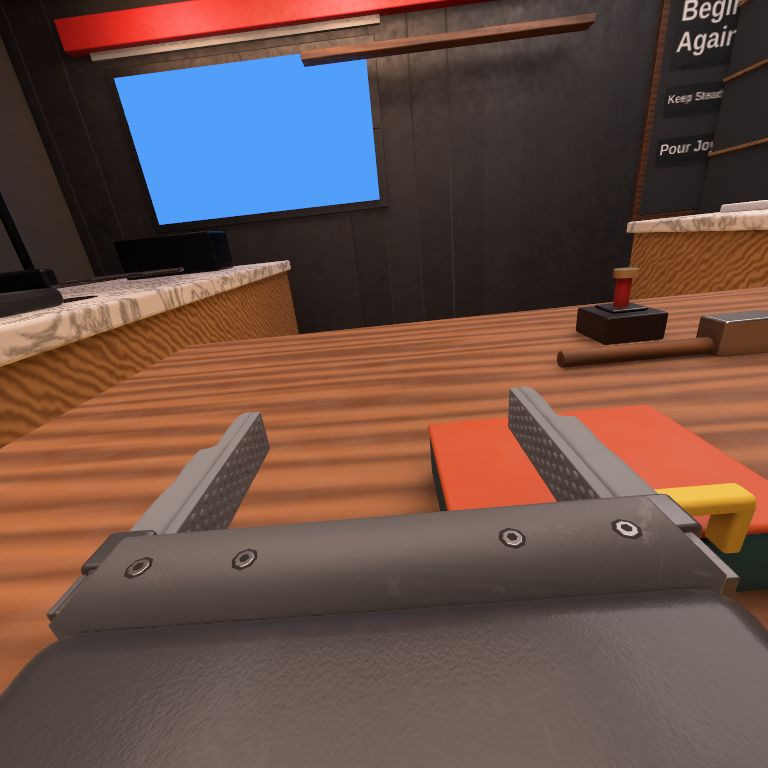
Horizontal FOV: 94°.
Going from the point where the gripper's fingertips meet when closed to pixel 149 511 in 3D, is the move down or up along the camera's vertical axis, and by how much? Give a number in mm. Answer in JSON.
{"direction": "down", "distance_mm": 21}

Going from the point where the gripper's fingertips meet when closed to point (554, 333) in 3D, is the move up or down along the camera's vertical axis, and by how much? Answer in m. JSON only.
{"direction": "up", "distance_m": 0.110}

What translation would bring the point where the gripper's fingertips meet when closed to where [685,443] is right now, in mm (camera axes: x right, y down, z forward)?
(201, 24, 76)

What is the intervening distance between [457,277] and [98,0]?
11.352ft

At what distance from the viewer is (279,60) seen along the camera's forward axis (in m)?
2.77

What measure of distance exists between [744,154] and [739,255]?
2100mm

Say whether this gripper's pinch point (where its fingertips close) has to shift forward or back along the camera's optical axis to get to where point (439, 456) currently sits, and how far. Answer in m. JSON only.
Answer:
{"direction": "forward", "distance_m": 0.092}

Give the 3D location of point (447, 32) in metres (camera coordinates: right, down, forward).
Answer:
(0.450, -2.490, 2.532)

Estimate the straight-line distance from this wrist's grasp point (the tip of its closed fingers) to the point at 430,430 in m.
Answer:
0.13

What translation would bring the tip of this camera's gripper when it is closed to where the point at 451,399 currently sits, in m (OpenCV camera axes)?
(0.084, 0.003, 0.286)

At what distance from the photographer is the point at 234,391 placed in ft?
1.82

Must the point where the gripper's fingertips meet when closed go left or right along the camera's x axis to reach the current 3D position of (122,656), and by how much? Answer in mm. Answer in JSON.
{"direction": "left", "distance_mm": 39}

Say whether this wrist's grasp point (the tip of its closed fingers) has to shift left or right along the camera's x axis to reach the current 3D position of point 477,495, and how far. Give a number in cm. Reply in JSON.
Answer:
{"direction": "right", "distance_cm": 5.5}

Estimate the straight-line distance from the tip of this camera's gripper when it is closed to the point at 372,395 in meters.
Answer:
0.32

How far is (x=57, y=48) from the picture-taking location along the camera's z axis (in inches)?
108.98

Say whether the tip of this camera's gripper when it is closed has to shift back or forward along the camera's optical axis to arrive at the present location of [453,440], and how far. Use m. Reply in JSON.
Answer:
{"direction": "forward", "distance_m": 0.109}

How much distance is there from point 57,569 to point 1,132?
4.10 m

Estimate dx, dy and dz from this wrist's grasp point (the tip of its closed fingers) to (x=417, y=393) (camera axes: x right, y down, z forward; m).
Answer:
(0.044, -0.003, 0.313)

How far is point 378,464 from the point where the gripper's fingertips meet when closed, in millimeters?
183

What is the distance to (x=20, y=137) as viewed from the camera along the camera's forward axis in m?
2.82
